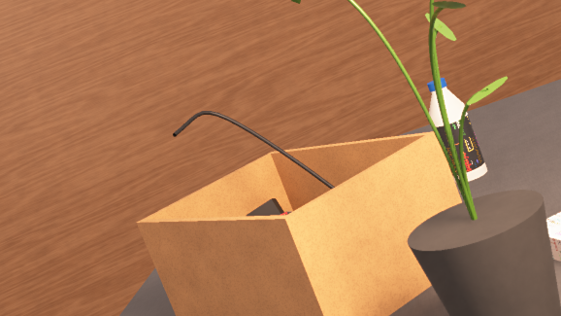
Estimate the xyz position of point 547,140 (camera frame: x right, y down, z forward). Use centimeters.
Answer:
(45.6, -3.0, 169.2)

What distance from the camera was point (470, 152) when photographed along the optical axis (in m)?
1.628

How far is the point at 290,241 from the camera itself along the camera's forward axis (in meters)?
1.143

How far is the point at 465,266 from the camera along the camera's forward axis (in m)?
0.953

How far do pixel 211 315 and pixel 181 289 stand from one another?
0.066 meters

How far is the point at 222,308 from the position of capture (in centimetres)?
134.5

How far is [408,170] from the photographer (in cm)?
124.0

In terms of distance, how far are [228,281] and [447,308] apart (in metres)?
0.376

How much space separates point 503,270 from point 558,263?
0.793 feet

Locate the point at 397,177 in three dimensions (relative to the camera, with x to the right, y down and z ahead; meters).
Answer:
(0.144, 0.024, 1.229)

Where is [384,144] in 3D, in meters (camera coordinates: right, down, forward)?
(0.141, -0.018, 1.345)

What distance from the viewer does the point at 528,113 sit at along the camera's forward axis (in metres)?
1.936

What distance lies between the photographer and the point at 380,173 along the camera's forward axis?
3.986 ft

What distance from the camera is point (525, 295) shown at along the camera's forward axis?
3.156 ft

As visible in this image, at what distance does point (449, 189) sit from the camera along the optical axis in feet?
4.192

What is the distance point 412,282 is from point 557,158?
46.4cm
